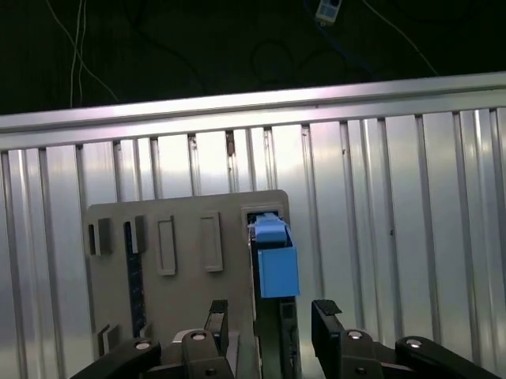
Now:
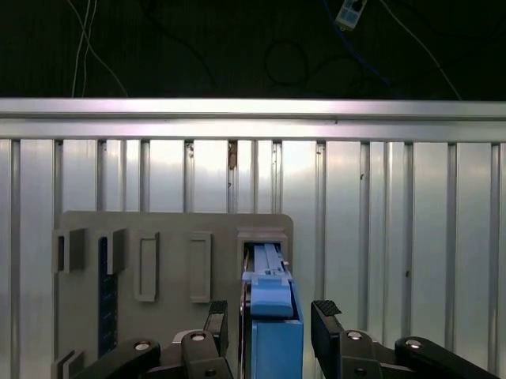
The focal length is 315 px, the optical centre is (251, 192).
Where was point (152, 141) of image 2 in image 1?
[159, 138]
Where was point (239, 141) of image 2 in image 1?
[235, 131]
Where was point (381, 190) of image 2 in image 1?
[361, 162]
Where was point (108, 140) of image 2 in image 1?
[122, 141]
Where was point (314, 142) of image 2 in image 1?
[299, 126]
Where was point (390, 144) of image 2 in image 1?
[365, 121]
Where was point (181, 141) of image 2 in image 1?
[185, 136]
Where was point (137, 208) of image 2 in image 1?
[152, 197]
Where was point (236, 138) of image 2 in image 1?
[232, 128]
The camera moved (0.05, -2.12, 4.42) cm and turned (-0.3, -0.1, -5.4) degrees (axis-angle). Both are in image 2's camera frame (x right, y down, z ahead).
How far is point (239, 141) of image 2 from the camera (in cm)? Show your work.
Match in image 1: (235, 131)
Lens distortion: small
With the camera's turn undone = (235, 131) rotated by (0.3, 0.1, 5.4) degrees = (241, 128)
Shift in y = 128 - 141 = -13 px
Pixels from centre = 128 - 192 = -64 px
Depth = (focal length * move down - pixels from centre * move ahead) / shift = (315 * (-2.12) - (-64) * 4.42) / (-13) = (-667.8 - (-282.88)) / (-13) = -384.92 / (-13) = 29.6 cm
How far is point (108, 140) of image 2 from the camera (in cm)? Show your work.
Match in image 1: (122, 141)
Lens distortion: small
With the camera's turn undone = (122, 141) rotated by (0.3, 0.1, 5.4) degrees = (128, 127)
Shift in x = 128 - 108 = 20 px
Pixels from centre = 128 - 251 = -123 px
Depth = (focal length * move right - pixels from centre * move ahead) / shift = (315 * 0.05 - (-123) * 4.42) / 20 = (15.75 - (-543.66)) / 20 = 559.41 / 20 = 28.0 cm
